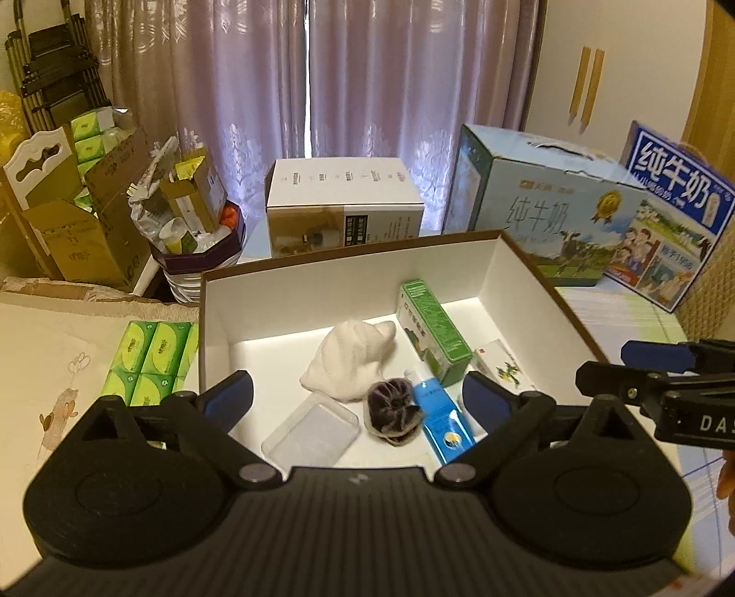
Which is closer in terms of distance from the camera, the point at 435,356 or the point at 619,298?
the point at 435,356

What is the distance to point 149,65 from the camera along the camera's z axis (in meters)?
1.003

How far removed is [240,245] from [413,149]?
790 mm

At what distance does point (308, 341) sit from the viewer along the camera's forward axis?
39.8 centimetres

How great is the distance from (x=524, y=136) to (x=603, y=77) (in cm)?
52.7

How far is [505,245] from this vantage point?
1.250 ft

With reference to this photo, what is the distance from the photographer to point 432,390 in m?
0.334

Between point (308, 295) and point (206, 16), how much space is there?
4.248ft

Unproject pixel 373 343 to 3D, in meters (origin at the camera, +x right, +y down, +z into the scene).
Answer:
(0.014, 0.051, 0.337)

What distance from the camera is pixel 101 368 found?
0.630 m

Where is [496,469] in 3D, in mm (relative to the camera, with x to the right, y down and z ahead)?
(29, 37, 60)

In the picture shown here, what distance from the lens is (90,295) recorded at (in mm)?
785

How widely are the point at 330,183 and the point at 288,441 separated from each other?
29.7 centimetres

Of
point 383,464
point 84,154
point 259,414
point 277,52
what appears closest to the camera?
point 383,464

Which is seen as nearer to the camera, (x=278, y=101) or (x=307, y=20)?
(x=307, y=20)

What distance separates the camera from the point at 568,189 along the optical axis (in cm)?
36.1

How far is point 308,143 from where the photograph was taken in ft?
4.165

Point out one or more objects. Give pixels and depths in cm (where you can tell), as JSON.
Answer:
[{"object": "white cloth", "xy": [349, 361], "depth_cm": 33.6}, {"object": "white carton", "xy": [345, 211], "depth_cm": 37.5}, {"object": "green carton", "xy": [432, 329], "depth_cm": 34.8}, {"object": "clear plastic lid", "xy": [310, 432]}, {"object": "dark purple scrunchie", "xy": [393, 413], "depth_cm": 30.5}, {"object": "flat white packet", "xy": [501, 363], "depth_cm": 35.5}]
